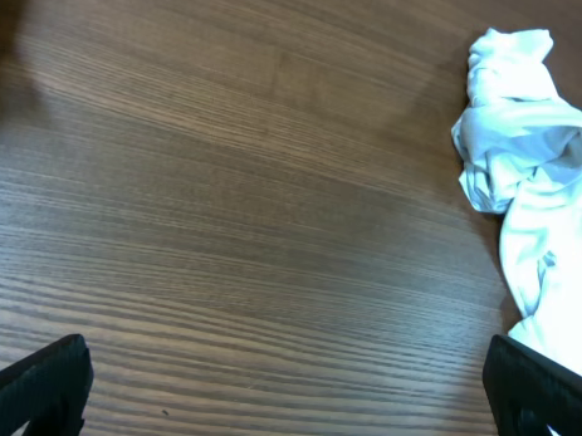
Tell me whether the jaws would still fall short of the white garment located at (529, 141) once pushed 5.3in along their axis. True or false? true
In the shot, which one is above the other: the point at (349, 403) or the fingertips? the fingertips
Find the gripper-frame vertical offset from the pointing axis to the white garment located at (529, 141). down 1.3in
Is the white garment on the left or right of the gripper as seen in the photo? right
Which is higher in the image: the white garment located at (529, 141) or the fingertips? the white garment located at (529, 141)
